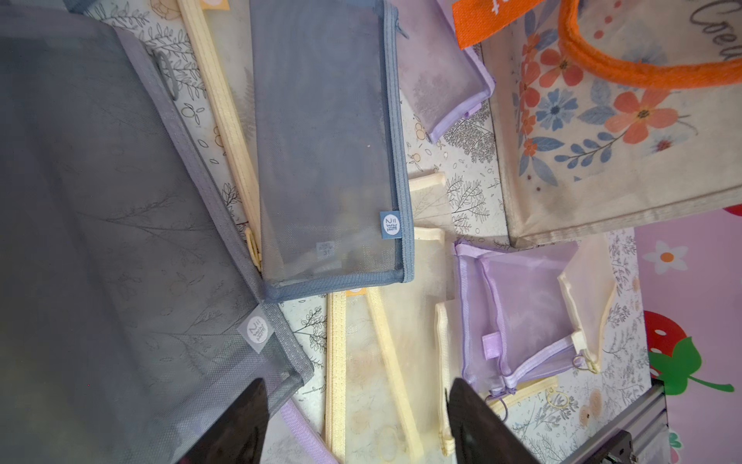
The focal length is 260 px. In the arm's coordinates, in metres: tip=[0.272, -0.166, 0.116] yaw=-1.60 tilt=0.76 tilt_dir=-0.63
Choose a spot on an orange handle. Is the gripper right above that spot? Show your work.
Orange handle: pixel (642, 72)
Where the gripper would land: (293, 334)
Error right in the image ≈ 0.217 m
Error up in the image ≈ 0.178 m
Image right, in the arm's axes = (cos(yaw), sin(yaw)) = (cos(-1.60), sin(-1.60)) = (-0.029, -1.000)
Image up, in the arm's axes = (-sin(yaw), cos(yaw)) = (1.000, -0.029)
Move = error right × image right + error up × image up = 0.217 × (-0.029, -1.000) + 0.178 × (1.000, -0.029) = (0.172, -0.222) m
Goal = tip + move = (0.272, -0.166) + (0.172, -0.222) = (0.444, -0.388) m
Length of the move = √(0.172² + (-0.222)²) = 0.281 m
Lined up (within 0.02 m)? 0.281 ≥ 0.02, so no
